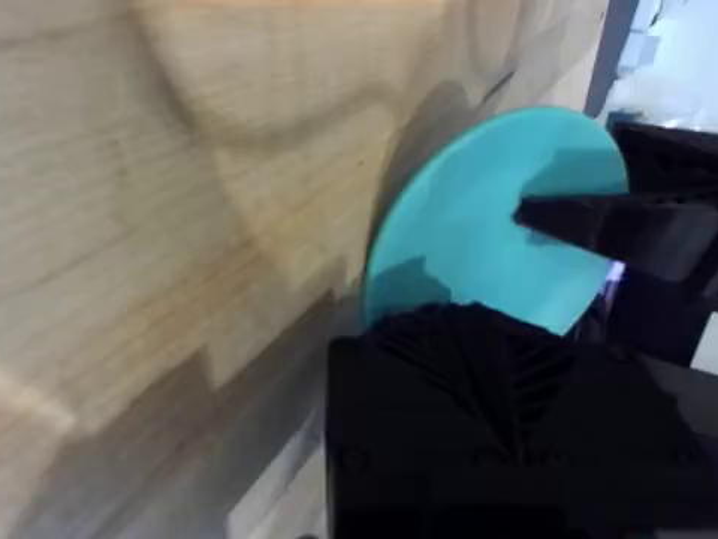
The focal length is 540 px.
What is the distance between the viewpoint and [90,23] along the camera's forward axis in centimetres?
7.1

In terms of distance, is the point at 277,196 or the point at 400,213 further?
the point at 400,213

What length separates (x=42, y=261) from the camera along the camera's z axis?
7.4cm

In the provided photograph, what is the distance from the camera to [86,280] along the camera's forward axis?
0.268 feet

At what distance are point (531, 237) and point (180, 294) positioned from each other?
14.5 cm

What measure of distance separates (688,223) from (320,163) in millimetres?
151

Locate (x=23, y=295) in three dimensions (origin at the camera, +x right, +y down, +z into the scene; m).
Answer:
(-0.047, 0.004, 0.073)

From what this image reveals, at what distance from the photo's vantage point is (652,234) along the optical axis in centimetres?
21.2

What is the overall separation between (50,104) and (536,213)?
6.69 inches

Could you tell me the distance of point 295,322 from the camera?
14.7 centimetres

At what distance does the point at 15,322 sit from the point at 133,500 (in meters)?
0.051

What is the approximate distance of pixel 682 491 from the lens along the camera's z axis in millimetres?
106

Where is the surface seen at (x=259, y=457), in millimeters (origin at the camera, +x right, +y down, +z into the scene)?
(-28, 52, 149)

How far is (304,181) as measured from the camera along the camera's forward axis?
0.131 meters

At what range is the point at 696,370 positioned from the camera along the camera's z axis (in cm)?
210.5

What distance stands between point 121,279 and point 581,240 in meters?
0.180

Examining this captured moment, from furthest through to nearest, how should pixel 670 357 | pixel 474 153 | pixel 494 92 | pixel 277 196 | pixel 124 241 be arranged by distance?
pixel 670 357 → pixel 494 92 → pixel 474 153 → pixel 277 196 → pixel 124 241

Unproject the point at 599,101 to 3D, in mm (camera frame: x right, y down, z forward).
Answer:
(755, -532, 1799)

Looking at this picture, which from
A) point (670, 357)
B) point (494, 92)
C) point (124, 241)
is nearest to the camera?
point (124, 241)

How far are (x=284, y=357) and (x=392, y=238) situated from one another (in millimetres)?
58

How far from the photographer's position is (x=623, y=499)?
104mm

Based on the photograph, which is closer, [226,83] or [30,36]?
[30,36]

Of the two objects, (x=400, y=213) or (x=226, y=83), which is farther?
(x=400, y=213)
